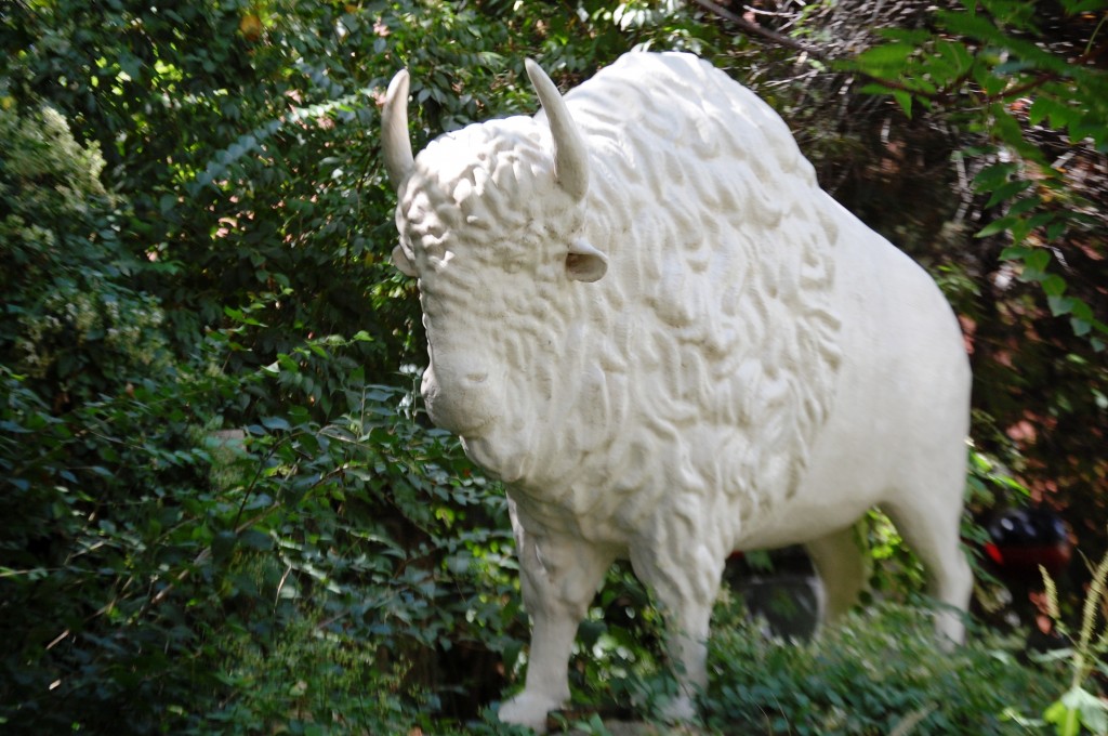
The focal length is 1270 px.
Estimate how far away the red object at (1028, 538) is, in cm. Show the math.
Edge pixels: (984, 544), (1071, 544)
Physical size: about 33.5 cm
Apparent size = 1071 - 984 = 87 px
Distance from the camera = focal length * physical size / apparent size = 1270 * 33.5 / 87 = 489.0 cm
